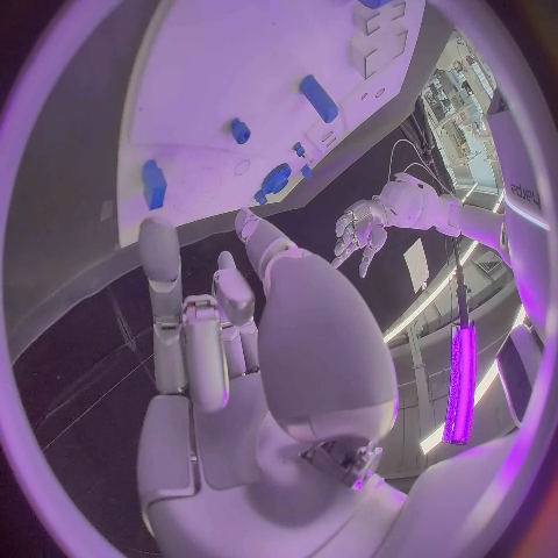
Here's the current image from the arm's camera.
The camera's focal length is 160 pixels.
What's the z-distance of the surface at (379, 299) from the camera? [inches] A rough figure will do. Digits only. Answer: 41
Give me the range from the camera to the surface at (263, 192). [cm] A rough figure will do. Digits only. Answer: 28
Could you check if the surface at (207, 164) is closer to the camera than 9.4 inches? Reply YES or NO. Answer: YES
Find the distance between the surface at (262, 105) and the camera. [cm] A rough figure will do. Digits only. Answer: 10
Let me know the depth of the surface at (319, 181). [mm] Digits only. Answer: 546
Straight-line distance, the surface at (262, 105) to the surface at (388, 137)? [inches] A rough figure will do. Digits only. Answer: 32
